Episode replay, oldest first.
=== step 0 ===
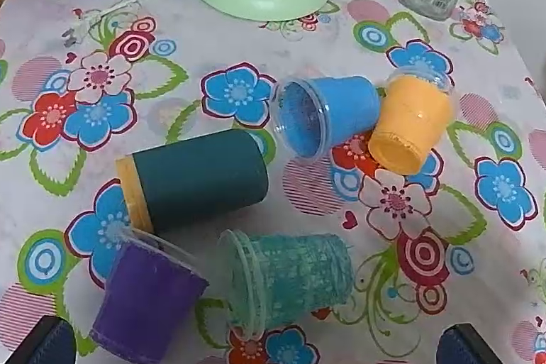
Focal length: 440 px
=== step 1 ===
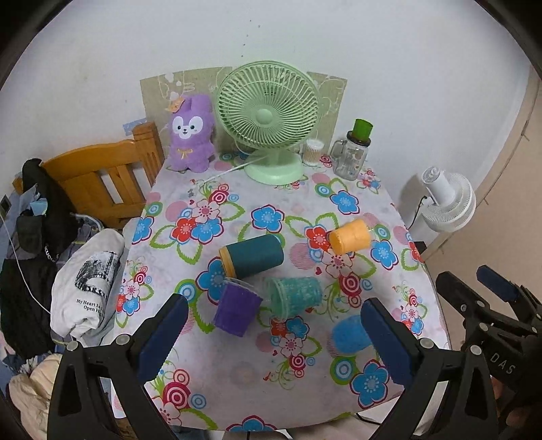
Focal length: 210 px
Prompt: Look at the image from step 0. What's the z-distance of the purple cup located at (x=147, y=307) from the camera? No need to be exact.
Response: 10 inches

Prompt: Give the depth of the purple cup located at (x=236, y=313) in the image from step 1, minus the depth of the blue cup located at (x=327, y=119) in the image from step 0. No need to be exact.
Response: -2 inches

